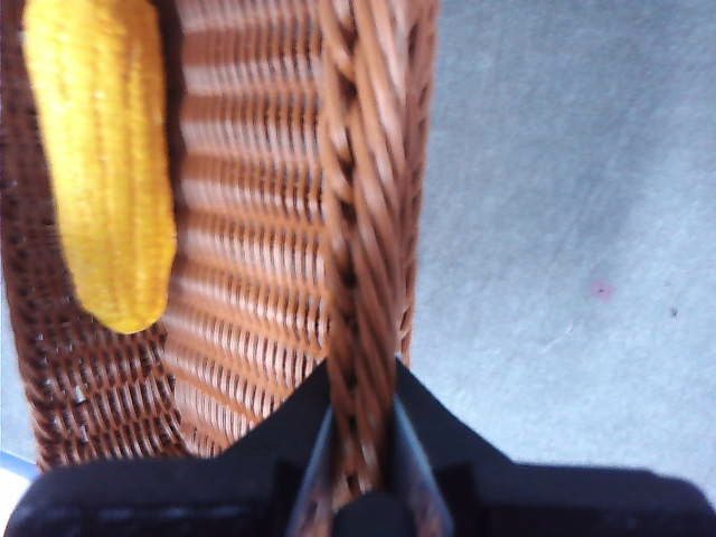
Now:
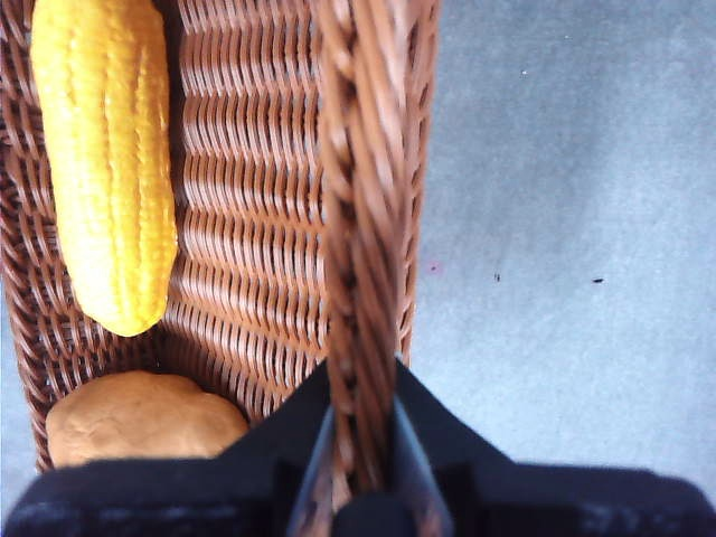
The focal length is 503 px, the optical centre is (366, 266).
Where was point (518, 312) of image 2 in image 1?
[688, 354]
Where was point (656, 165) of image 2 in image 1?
out of view
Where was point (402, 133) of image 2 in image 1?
moved
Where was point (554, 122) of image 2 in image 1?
out of view
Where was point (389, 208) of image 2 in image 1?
moved
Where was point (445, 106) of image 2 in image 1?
[655, 120]
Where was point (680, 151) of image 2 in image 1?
out of view
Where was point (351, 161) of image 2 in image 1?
moved
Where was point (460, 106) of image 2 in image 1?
[672, 123]
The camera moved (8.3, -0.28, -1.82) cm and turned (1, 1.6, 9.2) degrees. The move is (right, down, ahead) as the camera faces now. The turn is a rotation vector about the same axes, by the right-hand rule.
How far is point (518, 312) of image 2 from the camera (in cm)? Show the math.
Match in image 1: (688, 354)
Lens distortion: small
With the camera's turn undone = (688, 354) rotated by (-1, -1.6, -9.2) degrees = (680, 311)
Parallax in x = 680 - 518 = 162 px
Pixels from centre = 680 - 366 = 314 px
Depth = (focal length × move right - pixels from centre × move ahead) / parallax = (503 × 8.3 - 314 × (-1.82)) / 162 = (4174.9 - (-571.48)) / 162 = 4746.38 / 162 = 29.3 cm
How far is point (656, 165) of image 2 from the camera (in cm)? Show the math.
Match in image 1: out of view, so can't triangulate
Estimated depth ≈ 26.7 cm
